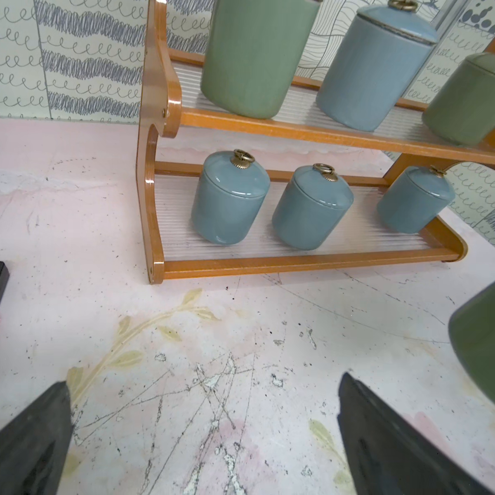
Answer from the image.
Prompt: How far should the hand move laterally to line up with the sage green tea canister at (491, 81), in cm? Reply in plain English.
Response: The lateral shift required before the jaws line up with the sage green tea canister at (491, 81) is 31.2 cm to the right.

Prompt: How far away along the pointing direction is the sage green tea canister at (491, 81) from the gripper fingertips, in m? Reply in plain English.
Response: Looking down the gripper's axis, the fingertips are behind the sage green tea canister at (491, 81) by 0.282 m.

